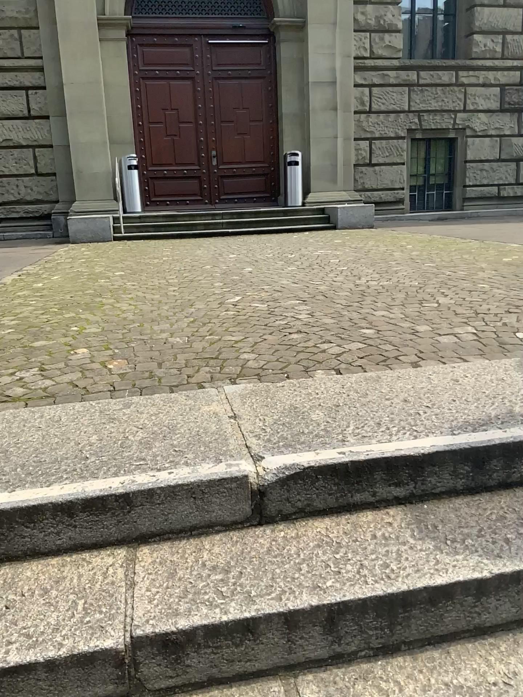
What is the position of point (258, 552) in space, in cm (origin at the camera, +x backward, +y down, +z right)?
(-140, 51, 0)

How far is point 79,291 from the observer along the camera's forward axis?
4488 millimetres

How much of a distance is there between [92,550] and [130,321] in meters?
2.07

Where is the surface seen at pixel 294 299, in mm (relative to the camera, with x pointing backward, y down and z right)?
(-3822, -273, 223)

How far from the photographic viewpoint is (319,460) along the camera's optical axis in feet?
5.00

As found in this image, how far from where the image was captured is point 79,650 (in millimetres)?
1124

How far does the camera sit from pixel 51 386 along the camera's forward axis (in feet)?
7.41

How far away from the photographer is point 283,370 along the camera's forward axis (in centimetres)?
236

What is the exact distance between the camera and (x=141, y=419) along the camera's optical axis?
190cm

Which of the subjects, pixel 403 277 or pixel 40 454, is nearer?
pixel 40 454

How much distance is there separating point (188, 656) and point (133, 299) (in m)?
3.14

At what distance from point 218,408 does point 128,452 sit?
0.38 m

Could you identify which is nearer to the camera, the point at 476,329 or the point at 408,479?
the point at 408,479

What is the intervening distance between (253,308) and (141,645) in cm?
262

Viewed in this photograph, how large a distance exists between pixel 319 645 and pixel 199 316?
2442mm

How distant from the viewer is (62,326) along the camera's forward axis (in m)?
3.31

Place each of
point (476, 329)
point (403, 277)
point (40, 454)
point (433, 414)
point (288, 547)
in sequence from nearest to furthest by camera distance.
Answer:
point (288, 547) < point (40, 454) < point (433, 414) < point (476, 329) < point (403, 277)

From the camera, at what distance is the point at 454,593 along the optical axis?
4.06ft

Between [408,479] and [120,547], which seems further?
[408,479]

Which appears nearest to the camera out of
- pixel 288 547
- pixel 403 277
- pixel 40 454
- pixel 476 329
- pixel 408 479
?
pixel 288 547

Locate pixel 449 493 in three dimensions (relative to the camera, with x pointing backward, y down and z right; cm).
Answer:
(-157, 41, 51)

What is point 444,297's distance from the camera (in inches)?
144

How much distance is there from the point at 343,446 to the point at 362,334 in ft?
4.40
